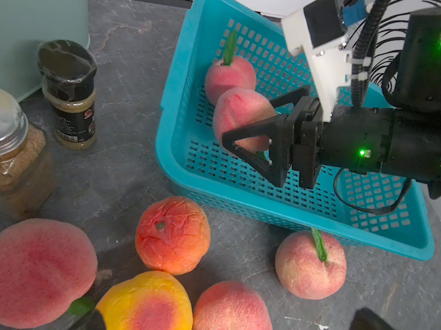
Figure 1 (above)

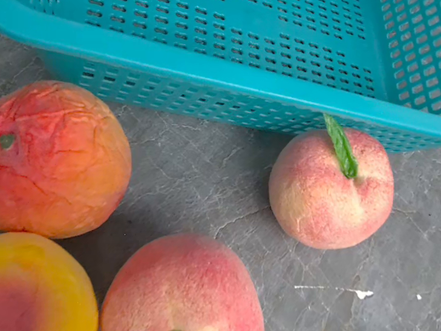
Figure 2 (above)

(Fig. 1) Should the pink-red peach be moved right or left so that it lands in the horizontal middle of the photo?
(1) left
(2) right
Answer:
1
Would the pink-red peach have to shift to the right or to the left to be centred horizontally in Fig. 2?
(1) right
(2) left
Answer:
2
